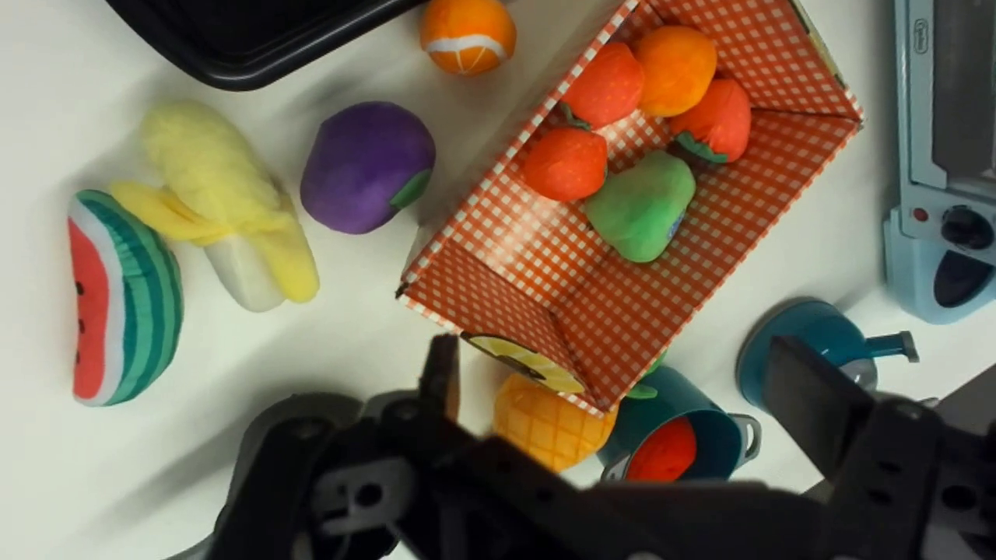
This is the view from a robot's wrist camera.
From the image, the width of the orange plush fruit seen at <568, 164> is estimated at 2.1 inches.
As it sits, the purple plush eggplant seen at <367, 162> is 2.5 inches tall.
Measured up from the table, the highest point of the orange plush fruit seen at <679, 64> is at 2.2 inches.
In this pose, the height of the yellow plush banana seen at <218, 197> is 2.6 inches.
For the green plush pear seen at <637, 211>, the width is 3.1 inches.
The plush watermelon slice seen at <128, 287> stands 1.9 inches high.
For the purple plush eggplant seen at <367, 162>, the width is 2.6 inches.
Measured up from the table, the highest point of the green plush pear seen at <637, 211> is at 2.8 inches.
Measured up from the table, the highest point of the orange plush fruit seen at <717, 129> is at 2.3 inches.
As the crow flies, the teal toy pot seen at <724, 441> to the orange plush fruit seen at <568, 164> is 11.6 inches.
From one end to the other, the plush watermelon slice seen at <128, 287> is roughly 4.6 inches.
